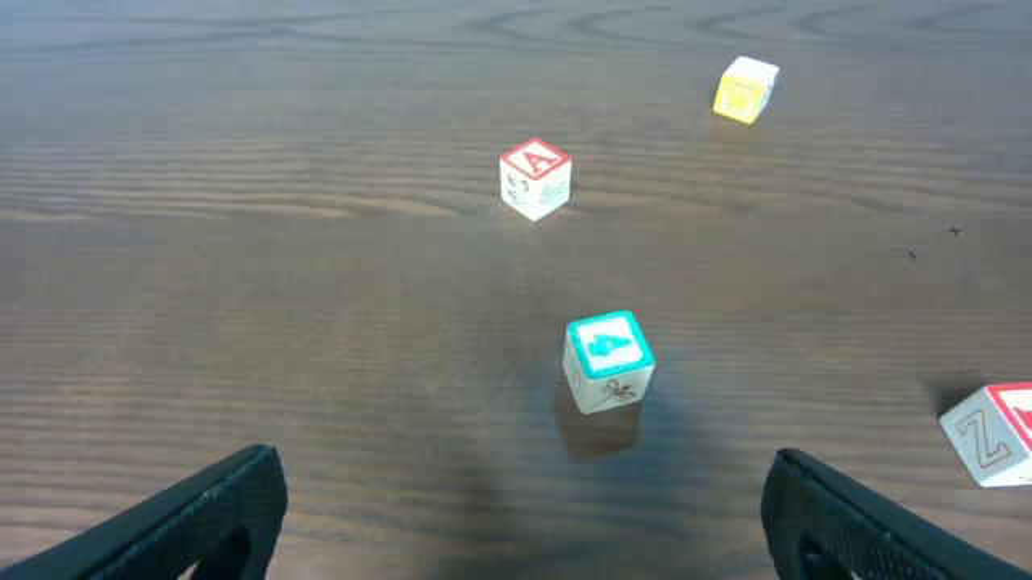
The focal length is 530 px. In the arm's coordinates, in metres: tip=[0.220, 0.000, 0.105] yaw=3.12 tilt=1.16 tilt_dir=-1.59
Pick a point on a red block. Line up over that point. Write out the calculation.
Red block: pixel (992, 434)
Going straight down, the gripper lands: below the image
Gap right in the image ≈ 0.182 m
Gap up in the image ≈ 0.051 m
Image right, in the arm's axes = (cos(yaw), sin(yaw)) = (cos(3.12), sin(3.12)) = (-1.000, 0.022)
Image up, in the arm's axes = (-sin(yaw), cos(yaw)) = (-0.022, -1.000)
Move = gap right × image right + gap up × image up = 0.182 × (-1.000, 0.022) + 0.051 × (-0.022, -1.000) = (-0.183, -0.047) m
Target = tip + move = (0.220, 0.000) + (-0.183, -0.047) = (0.037, -0.047) m
Distance to move = √((-0.183)² + (-0.047)²) = 0.189 m
Lined up already (within 0.02 m)? 0.189 ≥ 0.02, so no
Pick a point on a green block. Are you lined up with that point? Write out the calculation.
Green block: pixel (608, 361)
Going straight down, the gripper lands: below the image
Gap right in the image ≈ 0.036 m
Gap up in the image ≈ 0.079 m
Image right, in the arm's axes = (cos(yaw), sin(yaw)) = (cos(3.12), sin(3.12)) = (-1.000, 0.022)
Image up, in the arm's axes = (-sin(yaw), cos(yaw)) = (-0.022, -1.000)
Move = gap right × image right + gap up × image up = 0.036 × (-1.000, 0.022) + 0.079 × (-0.022, -1.000) = (-0.038, -0.078) m
Target = tip + move = (0.220, 0.000) + (-0.038, -0.078) = (0.182, -0.078) m
Distance to move = √((-0.038)² + (-0.078)²) = 0.087 m
Lined up (within 0.02 m)? 0.087 ≥ 0.02, so no
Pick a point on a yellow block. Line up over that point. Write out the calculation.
Yellow block: pixel (745, 89)
Going straight down, the gripper lands: below the image
Gap right in the image ≈ 0.153 m
Gap up in the image ≈ 0.297 m
Image right, in the arm's axes = (cos(yaw), sin(yaw)) = (cos(3.12), sin(3.12)) = (-1.000, 0.022)
Image up, in the arm's axes = (-sin(yaw), cos(yaw)) = (-0.022, -1.000)
Move = gap right × image right + gap up × image up = 0.153 × (-1.000, 0.022) + 0.297 × (-0.022, -1.000) = (-0.160, -0.294) m
Target = tip + move = (0.220, 0.000) + (-0.160, -0.294) = (0.060, -0.294) m
Distance to move = √((-0.160)² + (-0.294)²) = 0.335 m
Lined up already (within 0.02 m)? 0.335 ≥ 0.02, so no
